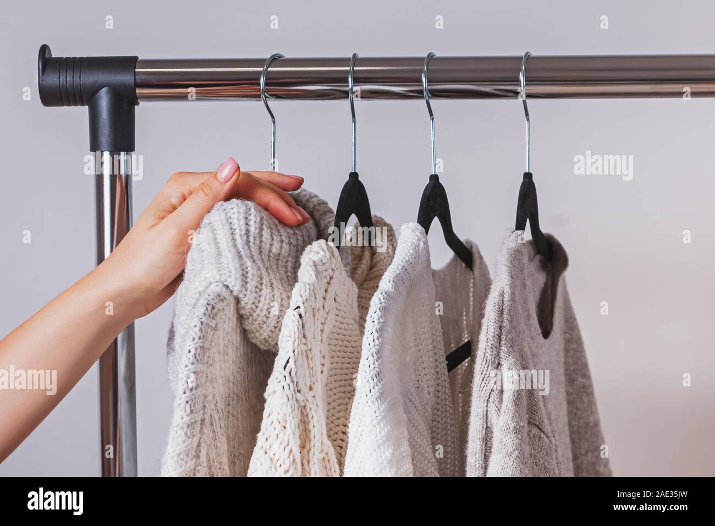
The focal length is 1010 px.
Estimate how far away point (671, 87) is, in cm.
73.0
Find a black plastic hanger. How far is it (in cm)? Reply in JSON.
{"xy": [443, 213], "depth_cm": 75.9}
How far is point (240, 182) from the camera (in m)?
0.738
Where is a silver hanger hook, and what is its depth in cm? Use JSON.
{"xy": [429, 109], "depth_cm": 76.4}
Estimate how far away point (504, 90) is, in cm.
74.2
